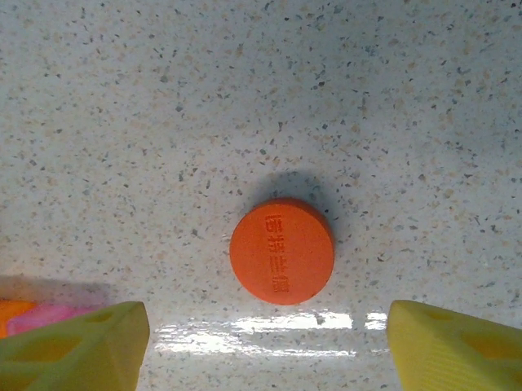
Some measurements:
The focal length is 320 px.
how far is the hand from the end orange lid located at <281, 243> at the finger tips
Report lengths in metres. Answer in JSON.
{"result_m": 0.059}
